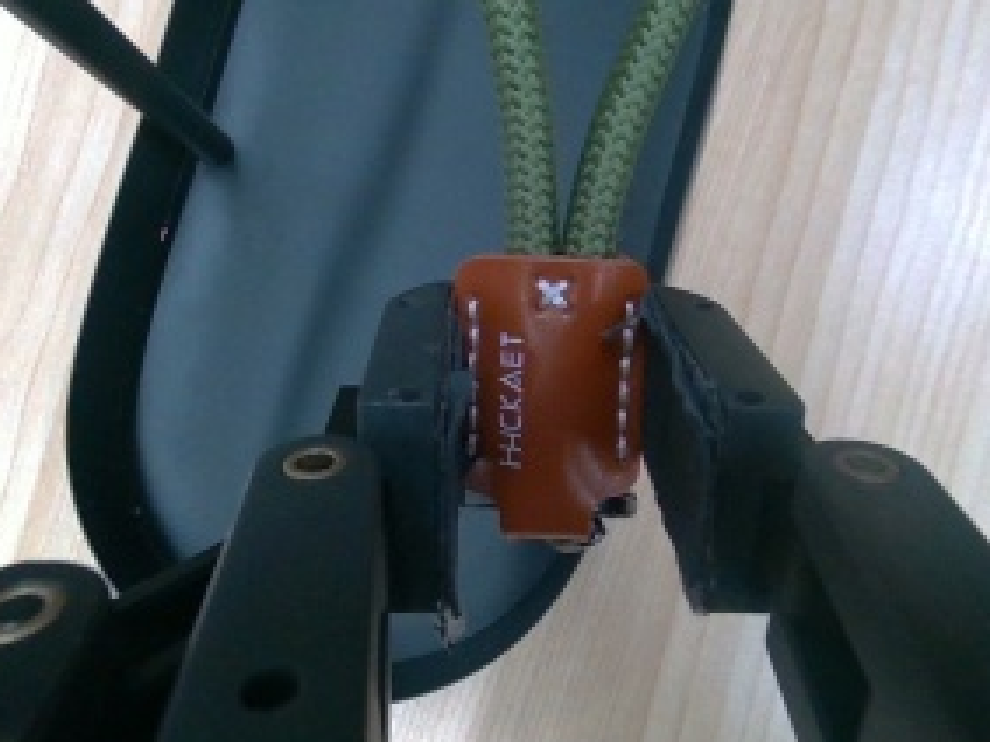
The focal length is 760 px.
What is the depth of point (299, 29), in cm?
24.2
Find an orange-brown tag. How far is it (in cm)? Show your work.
Location: (547, 309)
Edge pixels: (543, 536), (551, 260)
Apparent span = √((551 − 543)² + (536 − 260)²) = 276 px
True span ≈ 3.5 cm
Depth = focal length × true span / apparent span = 760 × 3.5 / 276 = 9.6 cm
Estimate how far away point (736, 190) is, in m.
0.24
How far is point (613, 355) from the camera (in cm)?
9.7
